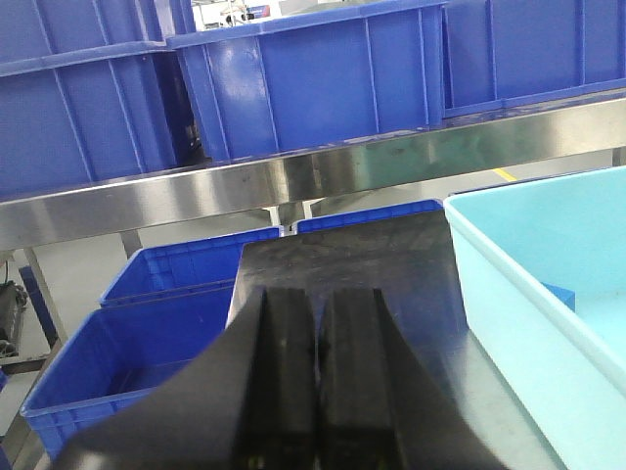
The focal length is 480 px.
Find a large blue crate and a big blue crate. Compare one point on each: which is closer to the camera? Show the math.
Large blue crate: at (515, 53), depth ~ 71.1 cm
Big blue crate: at (331, 75), depth ~ 61.3 cm
Compare the depths: 61.3 < 71.1
Answer: big blue crate
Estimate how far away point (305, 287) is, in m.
0.479
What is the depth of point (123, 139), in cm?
61.0
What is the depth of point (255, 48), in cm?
59.8
